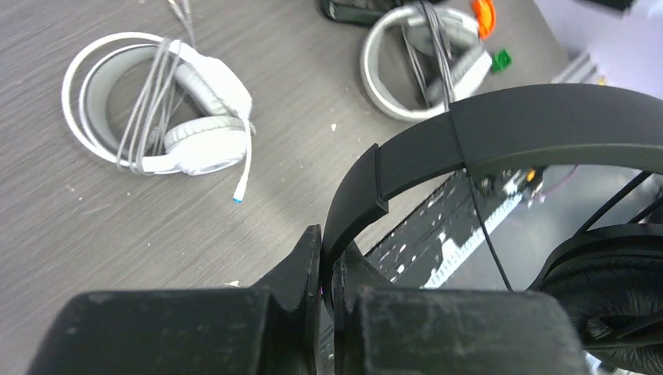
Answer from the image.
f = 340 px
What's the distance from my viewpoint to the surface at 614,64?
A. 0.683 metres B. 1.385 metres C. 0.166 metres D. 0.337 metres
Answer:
A.
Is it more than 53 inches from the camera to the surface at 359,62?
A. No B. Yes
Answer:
A.
